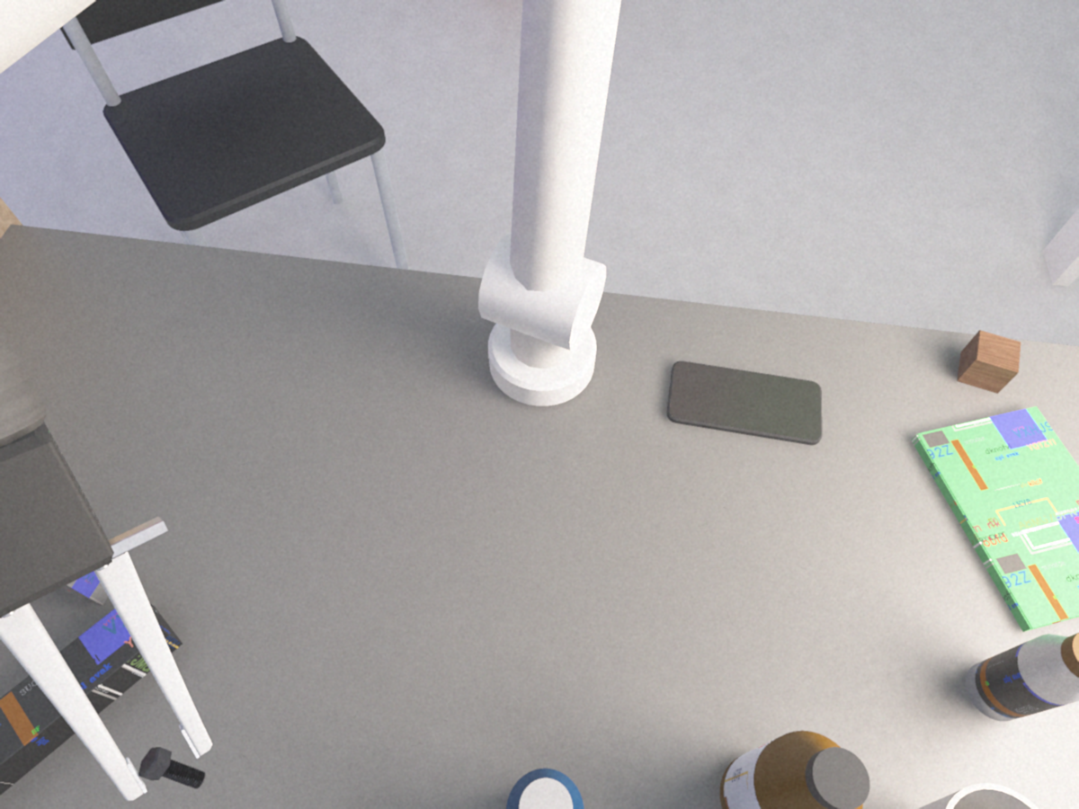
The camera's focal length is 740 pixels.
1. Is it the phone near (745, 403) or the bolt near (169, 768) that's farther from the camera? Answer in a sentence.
Of the pair the phone near (745, 403) and the bolt near (169, 768), the one farther out is the phone.
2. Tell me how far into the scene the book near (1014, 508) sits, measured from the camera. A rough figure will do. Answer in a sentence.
In this image, the depth of the book near (1014, 508) is roughly 64 cm.
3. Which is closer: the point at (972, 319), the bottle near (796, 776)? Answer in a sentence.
Out of the point at (972, 319) and the bottle near (796, 776), closest to the camera is the bottle near (796, 776).
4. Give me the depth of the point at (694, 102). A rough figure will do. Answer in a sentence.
The point at (694, 102) has a depth from the camera of 221 cm.
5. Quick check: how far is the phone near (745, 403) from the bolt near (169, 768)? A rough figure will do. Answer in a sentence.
The bolt near (169, 768) lies at a distance from the phone near (745, 403) of about 54 cm.
